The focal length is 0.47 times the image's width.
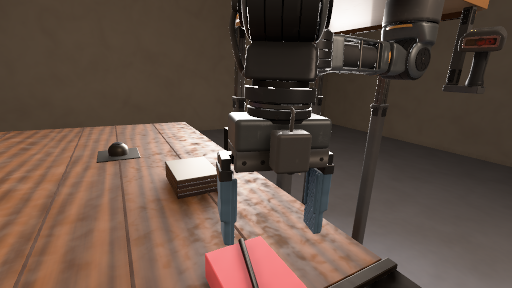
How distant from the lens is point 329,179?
0.27 meters

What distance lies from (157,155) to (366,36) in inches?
217.68

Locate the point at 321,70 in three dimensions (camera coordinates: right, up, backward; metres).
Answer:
(0.140, 0.157, -0.531)

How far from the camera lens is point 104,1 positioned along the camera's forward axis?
12.206 feet

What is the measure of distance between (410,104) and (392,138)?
0.72m

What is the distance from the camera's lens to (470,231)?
6.299 feet

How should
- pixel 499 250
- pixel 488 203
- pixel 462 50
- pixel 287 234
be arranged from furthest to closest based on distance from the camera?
pixel 488 203, pixel 499 250, pixel 462 50, pixel 287 234

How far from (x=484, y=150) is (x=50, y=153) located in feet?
16.47

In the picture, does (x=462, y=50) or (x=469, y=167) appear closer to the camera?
(x=462, y=50)

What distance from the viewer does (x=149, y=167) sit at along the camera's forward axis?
0.84 metres

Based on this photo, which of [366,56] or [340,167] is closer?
[366,56]

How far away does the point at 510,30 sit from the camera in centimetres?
335.5

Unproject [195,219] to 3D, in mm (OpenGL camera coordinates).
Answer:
(-134, -167, -553)

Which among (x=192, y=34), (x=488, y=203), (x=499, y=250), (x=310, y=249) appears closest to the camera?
(x=310, y=249)

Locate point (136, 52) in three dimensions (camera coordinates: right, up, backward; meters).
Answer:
(-1.958, 1.499, -4.085)

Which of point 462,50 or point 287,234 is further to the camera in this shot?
point 462,50

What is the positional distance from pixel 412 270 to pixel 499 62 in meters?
3.68

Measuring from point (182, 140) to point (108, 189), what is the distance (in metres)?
0.54

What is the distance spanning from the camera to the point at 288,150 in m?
0.21

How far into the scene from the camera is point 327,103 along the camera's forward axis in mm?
6349

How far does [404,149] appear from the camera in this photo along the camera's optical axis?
416.1 centimetres

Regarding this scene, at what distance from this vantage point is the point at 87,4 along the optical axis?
11.921ft

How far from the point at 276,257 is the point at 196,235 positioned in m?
0.19
